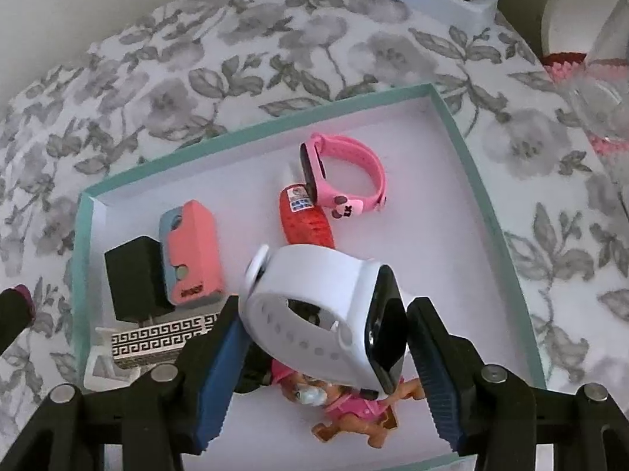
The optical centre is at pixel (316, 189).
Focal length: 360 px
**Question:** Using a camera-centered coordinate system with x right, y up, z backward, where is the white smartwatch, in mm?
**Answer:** 8, -35, -87

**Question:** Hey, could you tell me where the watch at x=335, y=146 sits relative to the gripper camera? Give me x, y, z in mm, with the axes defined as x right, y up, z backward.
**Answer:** 8, 42, -241

